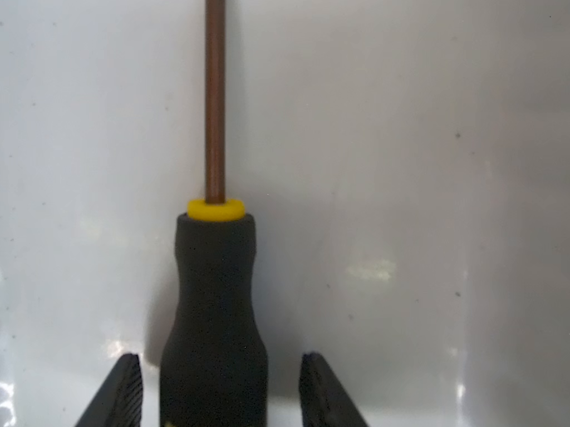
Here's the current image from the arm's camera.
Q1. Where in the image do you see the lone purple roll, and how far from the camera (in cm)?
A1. I don't see the lone purple roll anywhere in the frame.

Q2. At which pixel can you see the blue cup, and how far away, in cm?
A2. I can't see the blue cup here.

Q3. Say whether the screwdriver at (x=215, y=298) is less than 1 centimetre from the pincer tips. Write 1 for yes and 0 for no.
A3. 0

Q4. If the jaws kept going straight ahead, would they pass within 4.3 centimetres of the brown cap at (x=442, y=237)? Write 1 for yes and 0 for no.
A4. I can't tell, because I don't see any brown cap.

